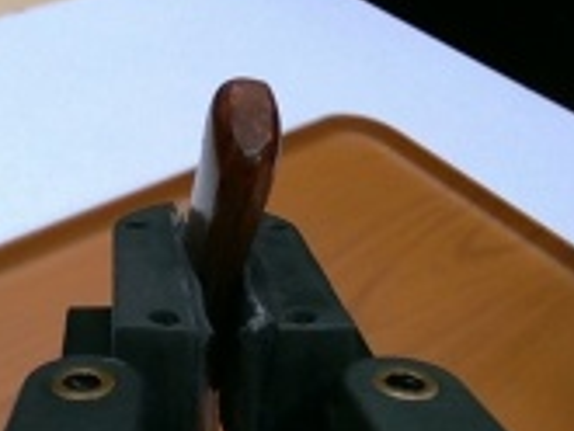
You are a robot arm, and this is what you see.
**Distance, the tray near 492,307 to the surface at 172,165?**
0.183 meters or so.

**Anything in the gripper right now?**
Yes, a reddish-brown, handle-like object with a blunt end is clamped between the jaws.

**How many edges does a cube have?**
12 edges

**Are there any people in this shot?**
No, there's nobody in view.

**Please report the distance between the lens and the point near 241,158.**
I'd say 0.082 meters.

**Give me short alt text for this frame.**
Wrist-camera view of a dark gripper in front of a wood-grain tray on a white surface.

